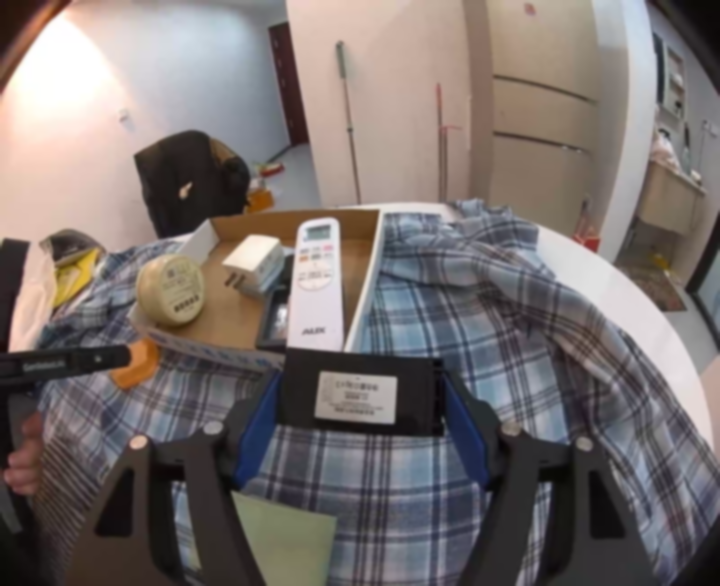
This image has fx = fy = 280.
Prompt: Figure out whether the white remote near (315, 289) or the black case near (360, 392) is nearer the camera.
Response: the black case

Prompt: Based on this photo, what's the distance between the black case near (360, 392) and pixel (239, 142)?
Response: about 338.1 cm

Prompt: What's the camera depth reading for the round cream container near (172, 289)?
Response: about 21.5 cm

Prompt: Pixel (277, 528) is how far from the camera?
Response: about 11.4 cm

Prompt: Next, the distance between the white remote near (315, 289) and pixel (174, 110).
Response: about 255.4 cm

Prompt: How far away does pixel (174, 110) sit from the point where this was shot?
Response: about 150.9 cm

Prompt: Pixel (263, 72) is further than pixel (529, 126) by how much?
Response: about 189.6 cm

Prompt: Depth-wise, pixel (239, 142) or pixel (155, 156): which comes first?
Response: pixel (155, 156)

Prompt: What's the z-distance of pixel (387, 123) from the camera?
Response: about 129.9 cm

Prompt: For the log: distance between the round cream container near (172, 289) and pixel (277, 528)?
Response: about 21.6 cm

